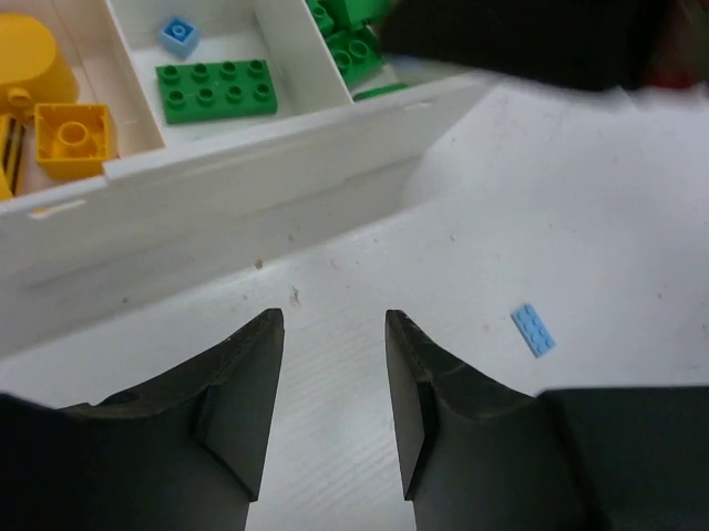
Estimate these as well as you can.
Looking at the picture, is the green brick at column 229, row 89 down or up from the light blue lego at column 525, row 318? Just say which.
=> up
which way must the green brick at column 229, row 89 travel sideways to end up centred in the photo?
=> right
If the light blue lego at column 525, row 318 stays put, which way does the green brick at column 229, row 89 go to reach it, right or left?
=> right
